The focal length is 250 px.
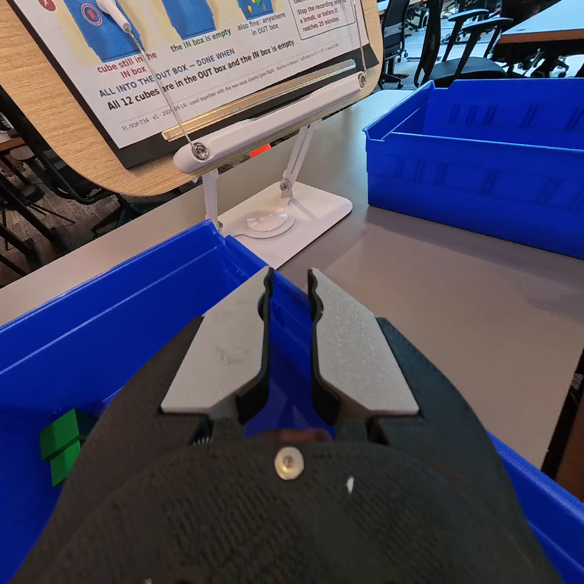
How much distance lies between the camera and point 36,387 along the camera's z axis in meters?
0.182

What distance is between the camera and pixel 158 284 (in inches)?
8.06

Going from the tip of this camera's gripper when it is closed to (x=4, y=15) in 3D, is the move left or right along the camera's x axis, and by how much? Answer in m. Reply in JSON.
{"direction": "left", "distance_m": 0.151}

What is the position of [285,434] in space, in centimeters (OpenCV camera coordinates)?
(-0.5, 10.6, 18.2)

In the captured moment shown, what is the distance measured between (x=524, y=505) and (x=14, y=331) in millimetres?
278

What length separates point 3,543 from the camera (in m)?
0.128

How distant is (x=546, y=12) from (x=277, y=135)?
2269mm

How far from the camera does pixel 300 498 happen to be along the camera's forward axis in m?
0.045

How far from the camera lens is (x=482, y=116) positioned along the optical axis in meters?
0.363

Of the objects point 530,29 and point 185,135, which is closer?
point 185,135

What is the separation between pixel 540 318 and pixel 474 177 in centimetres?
15.1

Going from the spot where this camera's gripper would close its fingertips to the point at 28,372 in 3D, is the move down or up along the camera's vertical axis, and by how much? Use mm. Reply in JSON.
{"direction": "down", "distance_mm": 72}

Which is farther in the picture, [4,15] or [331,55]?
[331,55]

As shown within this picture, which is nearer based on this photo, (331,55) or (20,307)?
(331,55)

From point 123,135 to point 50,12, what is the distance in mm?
62

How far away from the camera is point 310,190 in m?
0.413

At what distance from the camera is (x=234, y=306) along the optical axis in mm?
99

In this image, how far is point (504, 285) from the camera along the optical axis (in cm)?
24.4

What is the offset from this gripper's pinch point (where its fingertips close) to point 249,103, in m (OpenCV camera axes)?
(-0.035, -0.142, 0.051)

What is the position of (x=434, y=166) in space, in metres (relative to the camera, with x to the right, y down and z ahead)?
(0.157, -0.138, 0.271)

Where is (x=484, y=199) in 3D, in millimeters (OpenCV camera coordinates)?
(207, -100, 264)

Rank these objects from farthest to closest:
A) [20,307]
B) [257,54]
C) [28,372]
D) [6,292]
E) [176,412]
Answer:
[6,292] → [20,307] → [257,54] → [28,372] → [176,412]

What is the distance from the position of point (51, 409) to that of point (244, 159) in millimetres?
2705

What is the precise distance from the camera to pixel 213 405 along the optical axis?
2.52 inches

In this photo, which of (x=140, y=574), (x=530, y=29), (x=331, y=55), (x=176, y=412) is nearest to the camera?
(x=140, y=574)

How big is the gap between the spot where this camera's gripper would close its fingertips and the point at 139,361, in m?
0.179

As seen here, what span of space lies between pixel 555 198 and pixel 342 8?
0.271 metres
